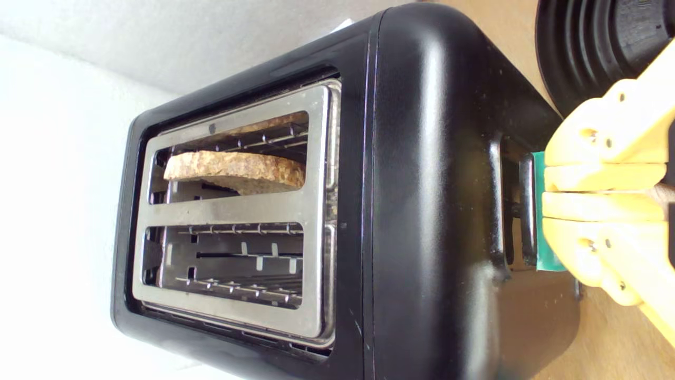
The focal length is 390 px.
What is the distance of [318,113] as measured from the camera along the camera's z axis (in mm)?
271

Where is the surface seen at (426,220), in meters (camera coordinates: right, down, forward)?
(0.053, 0.011, 0.208)

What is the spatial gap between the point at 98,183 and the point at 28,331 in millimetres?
207

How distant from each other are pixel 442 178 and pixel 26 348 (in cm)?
53.2

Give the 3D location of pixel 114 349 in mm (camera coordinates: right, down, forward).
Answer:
(-288, 204, 537)

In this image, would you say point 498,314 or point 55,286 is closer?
point 498,314

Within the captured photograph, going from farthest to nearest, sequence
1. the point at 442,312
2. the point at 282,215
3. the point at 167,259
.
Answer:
the point at 167,259 > the point at 282,215 > the point at 442,312

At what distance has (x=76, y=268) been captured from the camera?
1.715ft

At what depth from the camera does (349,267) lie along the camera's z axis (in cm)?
23.7

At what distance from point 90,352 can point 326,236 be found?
43.9 cm

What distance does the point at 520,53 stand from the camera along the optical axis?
47.0 centimetres

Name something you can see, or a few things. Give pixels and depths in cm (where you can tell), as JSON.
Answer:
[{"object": "glossy black toaster", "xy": [422, 185], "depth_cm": 21.2}, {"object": "teal lever", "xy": [543, 258]}]

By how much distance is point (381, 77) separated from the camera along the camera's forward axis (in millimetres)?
239

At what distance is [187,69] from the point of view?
629mm

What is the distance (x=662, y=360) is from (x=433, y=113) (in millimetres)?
347

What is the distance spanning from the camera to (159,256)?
443mm

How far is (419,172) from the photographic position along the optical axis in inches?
8.41

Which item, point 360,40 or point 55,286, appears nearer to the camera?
point 360,40
